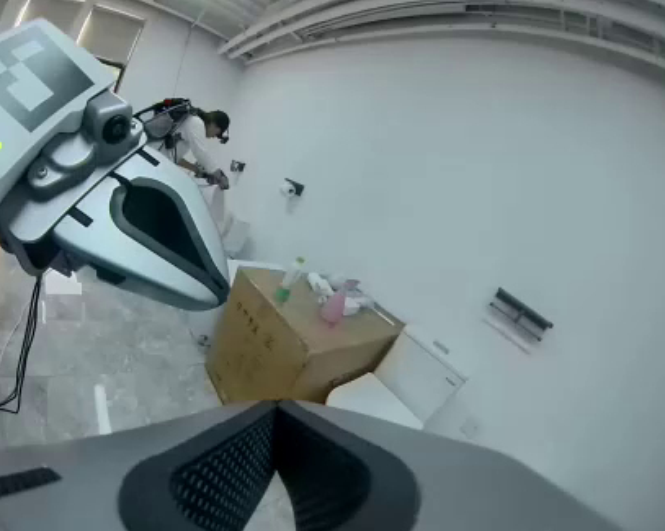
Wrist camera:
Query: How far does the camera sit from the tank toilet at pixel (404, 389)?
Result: Approx. 1.123 m
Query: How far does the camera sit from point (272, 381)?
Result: Approx. 0.846 m
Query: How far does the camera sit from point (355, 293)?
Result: Approx. 1.458 m
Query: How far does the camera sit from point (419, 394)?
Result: Approx. 1.079 m
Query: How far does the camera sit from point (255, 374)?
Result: Approx. 0.906 m
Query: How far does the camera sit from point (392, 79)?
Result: Approx. 1.607 m
